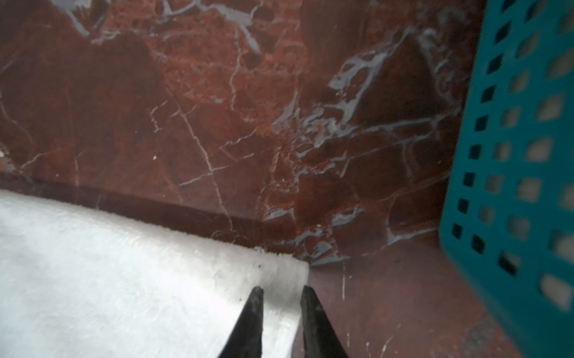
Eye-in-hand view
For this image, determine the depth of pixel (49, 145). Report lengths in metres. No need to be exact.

Roughly 0.11 meters.

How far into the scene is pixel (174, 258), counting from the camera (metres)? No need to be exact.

Roughly 0.11 meters.

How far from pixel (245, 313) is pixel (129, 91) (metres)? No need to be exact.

Roughly 0.12 meters.

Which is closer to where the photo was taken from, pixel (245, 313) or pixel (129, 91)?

Pixel (245, 313).

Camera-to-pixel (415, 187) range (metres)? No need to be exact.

Roughly 0.11 meters.

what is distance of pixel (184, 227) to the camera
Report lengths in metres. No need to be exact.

Roughly 0.11 meters.

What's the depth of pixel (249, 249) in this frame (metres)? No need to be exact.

Roughly 0.11 meters.

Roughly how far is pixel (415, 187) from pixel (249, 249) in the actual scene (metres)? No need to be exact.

Roughly 0.09 meters.

